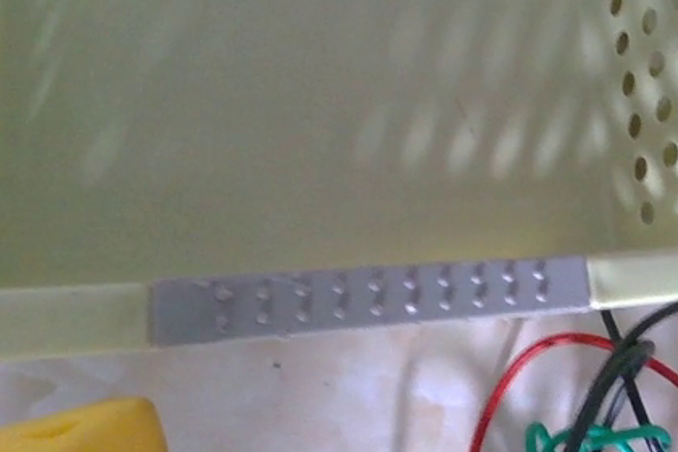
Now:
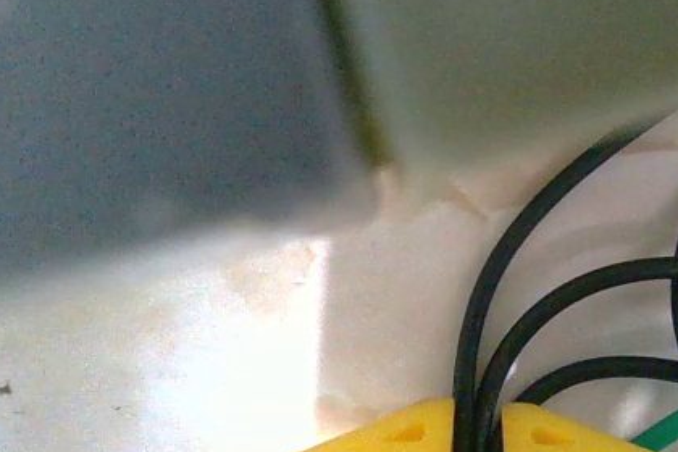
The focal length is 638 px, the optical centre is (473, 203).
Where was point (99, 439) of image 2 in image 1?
[315, 397]
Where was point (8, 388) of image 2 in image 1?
[279, 364]
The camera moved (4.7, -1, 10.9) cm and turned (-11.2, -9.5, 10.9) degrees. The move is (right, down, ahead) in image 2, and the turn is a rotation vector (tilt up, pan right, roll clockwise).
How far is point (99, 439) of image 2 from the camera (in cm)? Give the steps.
In image 1: (315, 397)
Lens distortion: small
Corrected for the turn = (315, 397) rotated by (11.2, 9.5, -10.9) degrees = (453, 279)
Shift in x = 453 - 99 = 354 px
Pixels from centre = 453 - 473 = -20 px
Depth = (focal length * move right - pixels from centre * move ahead) / shift = (638 * 4.7 - (-20) * 10.9) / 354 = (2998.6 - (-218)) / 354 = 3216.6 / 354 = 9.1 cm
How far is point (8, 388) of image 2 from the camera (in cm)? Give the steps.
In image 1: (279, 364)
Lens distortion: too large to triangulate
Depth by eye ~ 8.8 cm
